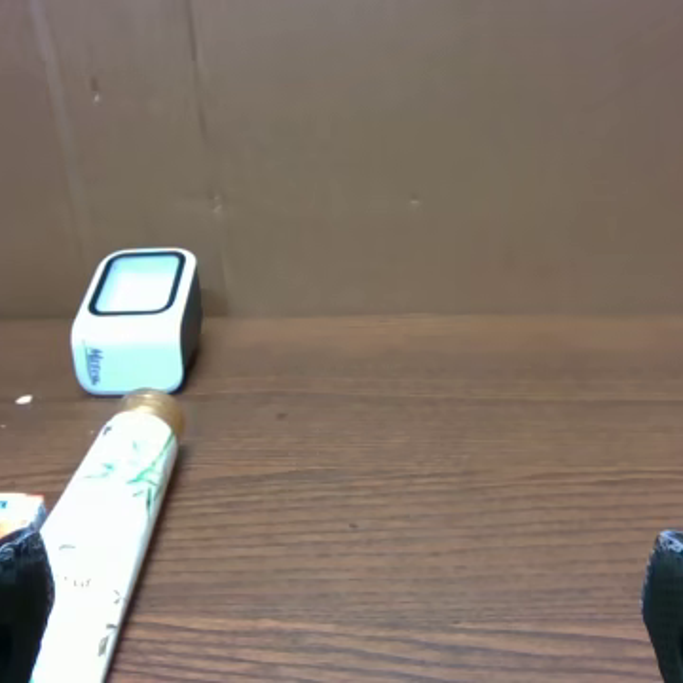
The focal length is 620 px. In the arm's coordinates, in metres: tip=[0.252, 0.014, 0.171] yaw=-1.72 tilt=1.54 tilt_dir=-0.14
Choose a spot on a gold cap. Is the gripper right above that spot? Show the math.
Gold cap: at (152, 401)
Where the gripper would land: below the image
Offset right in the image ≈ -0.140 m
Offset up in the image ≈ 0.285 m
Image right, in the arm's axes = (cos(yaw), sin(yaw)) = (cos(-1.72), sin(-1.72)) = (-0.149, -0.989)
Image up, in the arm's axes = (-sin(yaw), cos(yaw)) = (0.989, -0.149)
Move = offset right × image right + offset up × image up = -0.140 × (-0.149, -0.989) + 0.285 × (0.989, -0.149) = (0.303, 0.096) m
New position = tip + move = (0.252, 0.014) + (0.303, 0.096) = (0.555, 0.110) m
Distance to move = √(0.303² + 0.096²) = 0.318 m
Lined up (within 0.02 m)? 0.318 ≥ 0.02, so no
